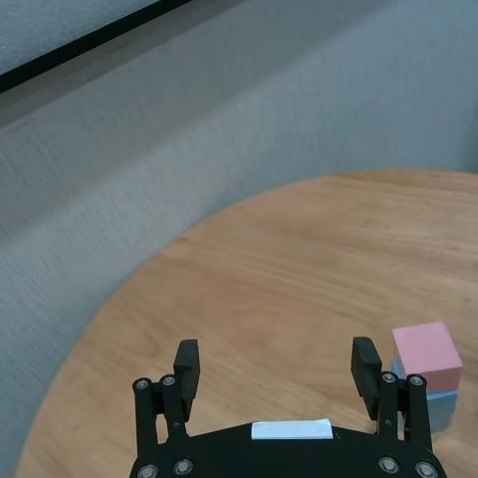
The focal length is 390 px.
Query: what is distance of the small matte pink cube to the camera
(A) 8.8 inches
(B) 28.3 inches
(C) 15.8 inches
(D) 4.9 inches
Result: A
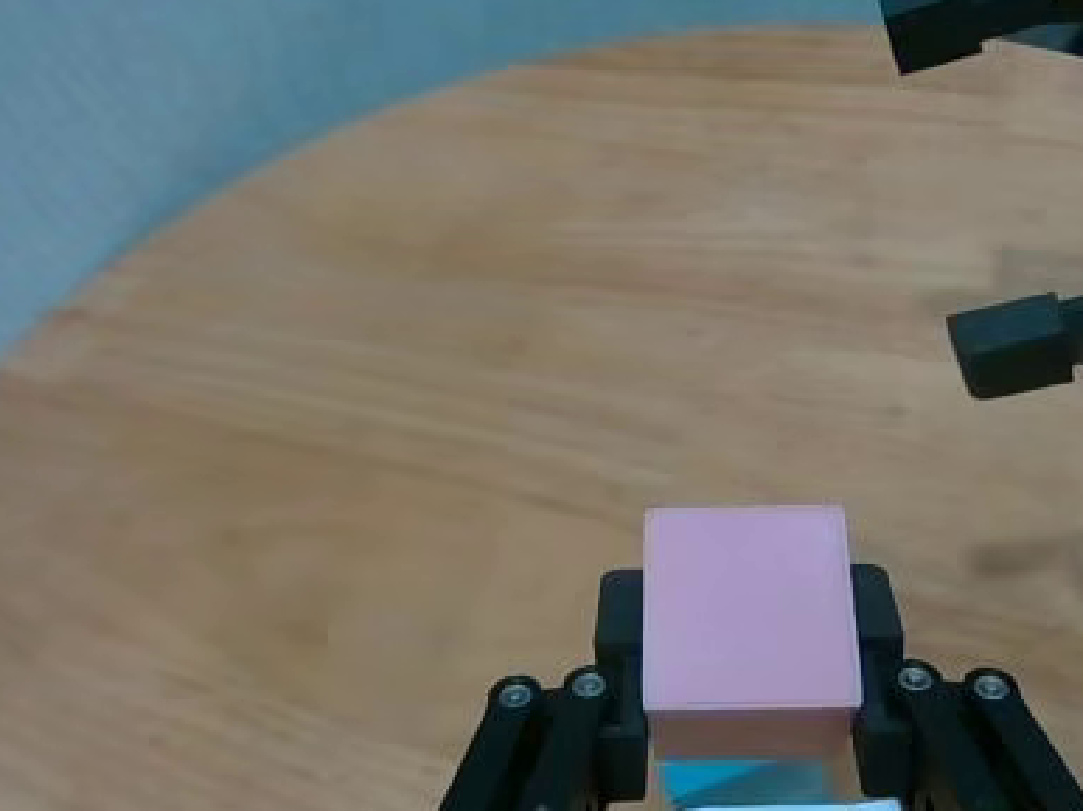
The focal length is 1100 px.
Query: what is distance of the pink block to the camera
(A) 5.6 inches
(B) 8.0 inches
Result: A
